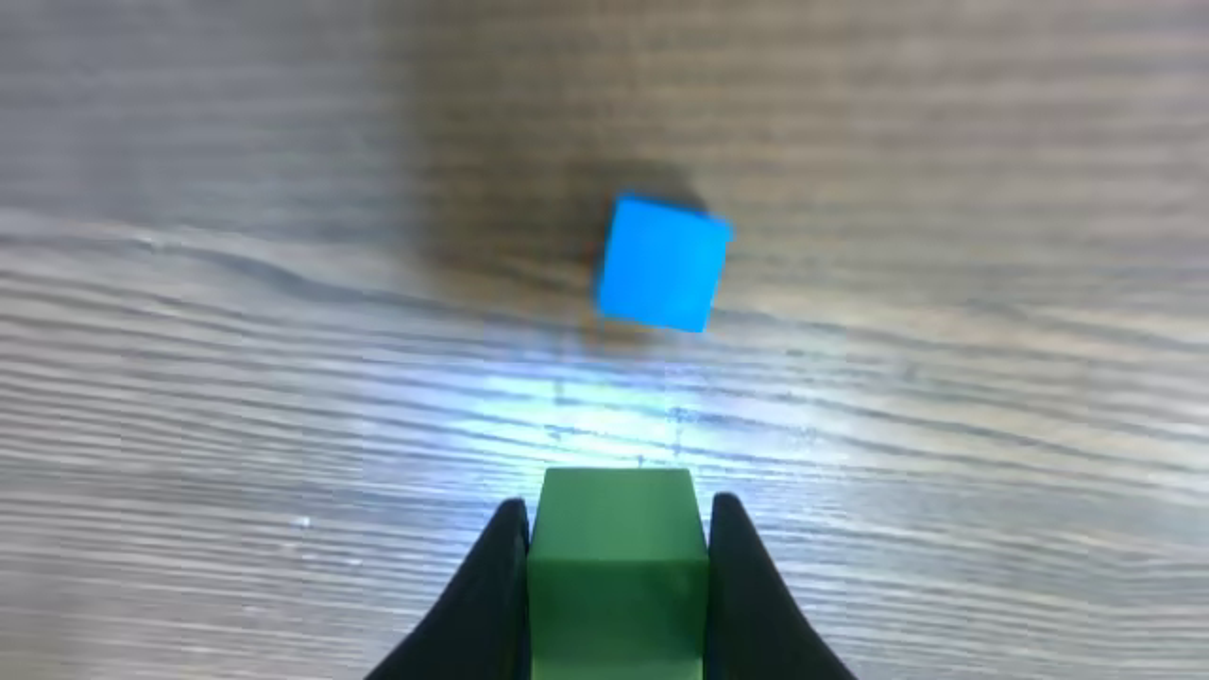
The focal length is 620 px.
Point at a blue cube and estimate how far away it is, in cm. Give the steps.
Pixel: (664, 263)
Endpoints: (649, 324), (674, 204)
Size in the image = sqrt((674 - 649)^2 + (324 - 204)^2) = 123 px
True size ≈ 2.8 cm
Distance from the camera = focal length * true size / size in the image = 620 * 2.8 / 123 = 14.1 cm
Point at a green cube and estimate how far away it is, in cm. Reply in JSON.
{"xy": [618, 548], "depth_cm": 8.5}
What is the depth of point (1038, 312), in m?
0.170
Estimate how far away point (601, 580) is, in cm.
7.6
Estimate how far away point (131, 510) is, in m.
0.186
